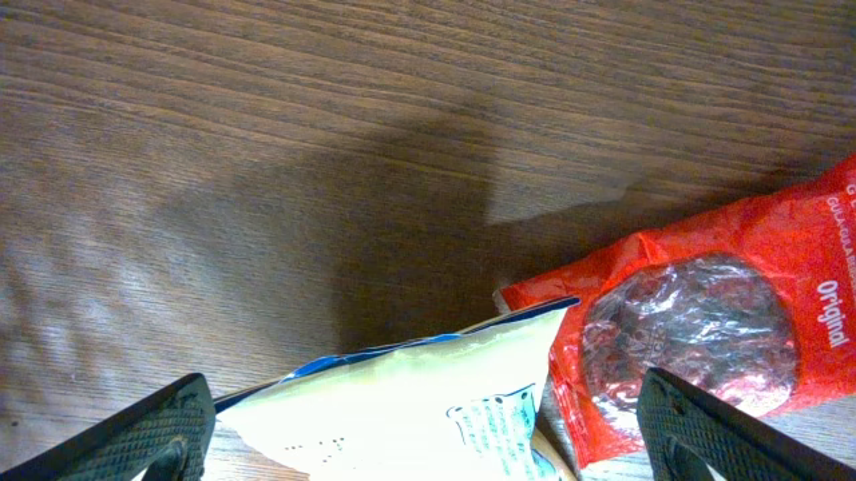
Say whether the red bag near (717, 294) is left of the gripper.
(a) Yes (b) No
b
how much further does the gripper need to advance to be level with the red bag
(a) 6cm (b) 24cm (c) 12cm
a
